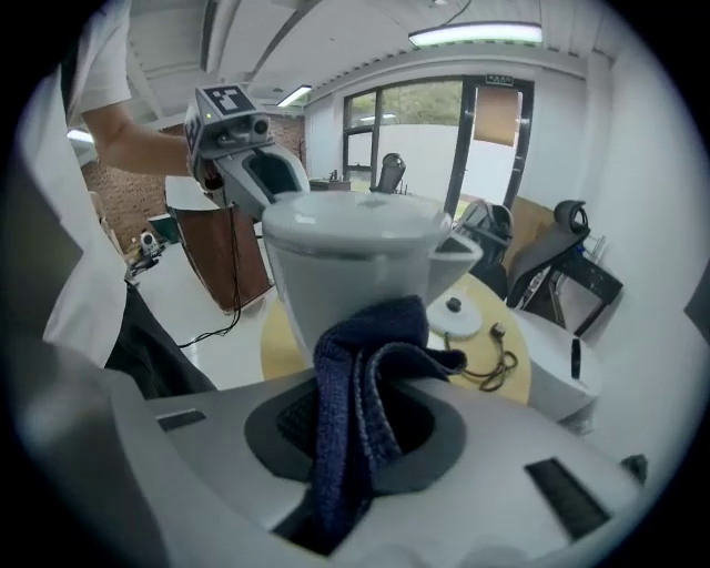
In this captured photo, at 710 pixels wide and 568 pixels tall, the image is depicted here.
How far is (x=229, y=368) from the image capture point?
79.8 centimetres

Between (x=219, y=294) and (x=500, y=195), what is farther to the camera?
(x=500, y=195)

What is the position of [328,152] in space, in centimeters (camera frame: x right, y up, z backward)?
(-62.9, 289.1, -322.1)

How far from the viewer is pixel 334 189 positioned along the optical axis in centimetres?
241.0

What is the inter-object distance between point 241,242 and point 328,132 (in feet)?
11.992

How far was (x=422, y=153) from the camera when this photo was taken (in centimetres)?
223.9

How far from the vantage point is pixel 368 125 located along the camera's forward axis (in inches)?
101.33

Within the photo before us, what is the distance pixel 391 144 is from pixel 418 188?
3.238 ft

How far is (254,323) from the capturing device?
1099 mm

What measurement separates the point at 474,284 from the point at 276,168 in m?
0.538

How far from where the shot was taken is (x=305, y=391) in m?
0.064

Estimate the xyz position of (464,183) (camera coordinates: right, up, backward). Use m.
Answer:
(1.591, 1.428, -2.019)

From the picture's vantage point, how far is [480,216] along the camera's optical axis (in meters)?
0.748

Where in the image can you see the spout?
(454,261)

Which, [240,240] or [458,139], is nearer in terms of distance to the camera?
[240,240]

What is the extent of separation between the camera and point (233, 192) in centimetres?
14.0

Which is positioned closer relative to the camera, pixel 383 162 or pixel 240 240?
pixel 240 240

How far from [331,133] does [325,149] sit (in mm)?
390

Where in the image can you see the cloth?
(357, 412)
